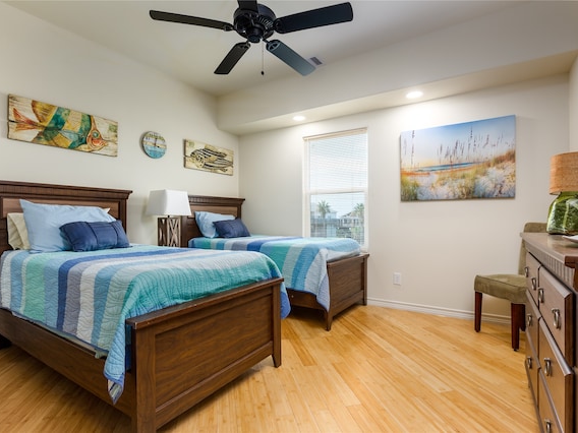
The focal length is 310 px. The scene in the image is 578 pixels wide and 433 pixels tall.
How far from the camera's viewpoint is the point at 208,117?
432 cm

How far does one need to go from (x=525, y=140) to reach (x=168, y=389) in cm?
342

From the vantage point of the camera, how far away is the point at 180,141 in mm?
3942

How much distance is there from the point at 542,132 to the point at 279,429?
319 centimetres

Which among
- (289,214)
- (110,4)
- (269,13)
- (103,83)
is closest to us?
(269,13)

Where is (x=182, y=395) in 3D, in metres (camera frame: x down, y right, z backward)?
(0.86, -0.51, -1.49)

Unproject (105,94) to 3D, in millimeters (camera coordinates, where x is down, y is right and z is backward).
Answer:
(-1241, -1860, -3161)

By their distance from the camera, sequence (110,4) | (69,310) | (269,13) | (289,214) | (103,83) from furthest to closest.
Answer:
(289,214)
(103,83)
(110,4)
(269,13)
(69,310)

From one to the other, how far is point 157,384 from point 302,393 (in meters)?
0.84

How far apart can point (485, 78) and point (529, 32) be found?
16.7 inches

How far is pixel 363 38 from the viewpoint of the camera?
3.03 meters

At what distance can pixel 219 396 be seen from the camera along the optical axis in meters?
1.79

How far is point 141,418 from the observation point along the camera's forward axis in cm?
131

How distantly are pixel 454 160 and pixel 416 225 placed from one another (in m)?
0.76

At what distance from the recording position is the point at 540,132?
2829mm

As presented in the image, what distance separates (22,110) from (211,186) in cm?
216

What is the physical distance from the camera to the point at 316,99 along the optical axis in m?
3.59

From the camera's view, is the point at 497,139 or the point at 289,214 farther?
the point at 289,214

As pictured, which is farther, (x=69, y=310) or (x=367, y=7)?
(x=367, y=7)

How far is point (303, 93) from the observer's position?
368 centimetres

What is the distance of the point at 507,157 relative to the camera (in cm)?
295

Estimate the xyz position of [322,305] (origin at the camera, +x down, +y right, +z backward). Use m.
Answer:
(0.80, 0.30, -2.82)
